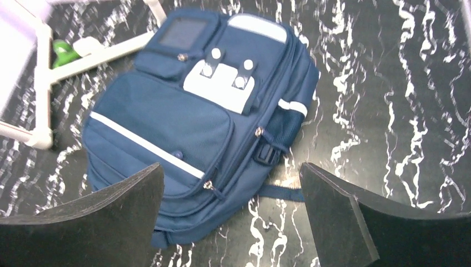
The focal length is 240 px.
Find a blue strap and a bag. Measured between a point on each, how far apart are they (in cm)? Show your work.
Blue strap: pixel (272, 191), depth ≈ 43.8 cm
Bag: pixel (201, 113), depth ≈ 35.5 cm
Offset in the image plane ≈ 17.7 cm
Depth offset = 43.8 - 35.5 = 8.3 cm
Total distance = sqrt(offset in the image plane^2 + depth offset^2) = sqrt(17.7^2 + 8.3^2) = 19.5 cm
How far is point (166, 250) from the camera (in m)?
0.445
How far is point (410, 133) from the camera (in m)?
0.434
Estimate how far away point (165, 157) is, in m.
0.334
